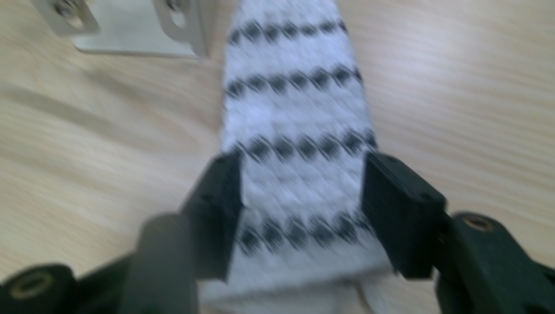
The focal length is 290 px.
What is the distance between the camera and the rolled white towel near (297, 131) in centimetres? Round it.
~14 cm

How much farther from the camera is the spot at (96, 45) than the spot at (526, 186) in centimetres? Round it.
~3 cm

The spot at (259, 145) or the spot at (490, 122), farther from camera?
the spot at (490, 122)

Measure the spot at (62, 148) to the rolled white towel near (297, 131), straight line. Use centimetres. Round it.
~12 cm

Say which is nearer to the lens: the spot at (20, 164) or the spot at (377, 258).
the spot at (377, 258)

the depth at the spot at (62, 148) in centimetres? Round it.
~15 cm

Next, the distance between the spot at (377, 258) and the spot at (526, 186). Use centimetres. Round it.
~11 cm

